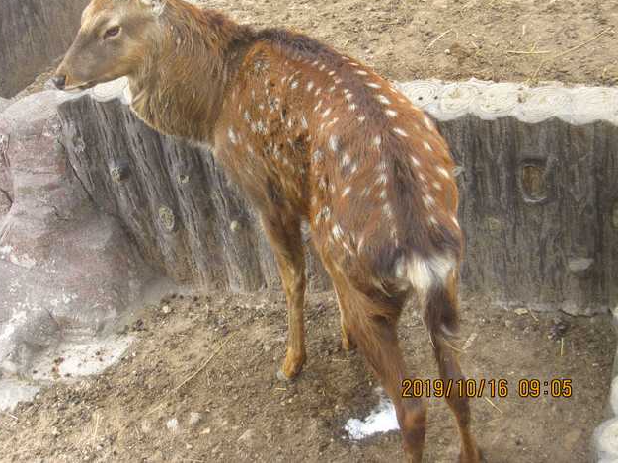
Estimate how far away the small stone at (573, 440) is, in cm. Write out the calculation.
Endpoints: (580, 430), (564, 447)
Actual span ~ 10.1 cm
Span in the image = sqrt((580 - 564)**2 + (447 - 430)**2) = 23 px
Focal length ~ 890 px
Distance = focal length * actual span / span in the image = 890 * 10.1 / 23 = 390.8 cm
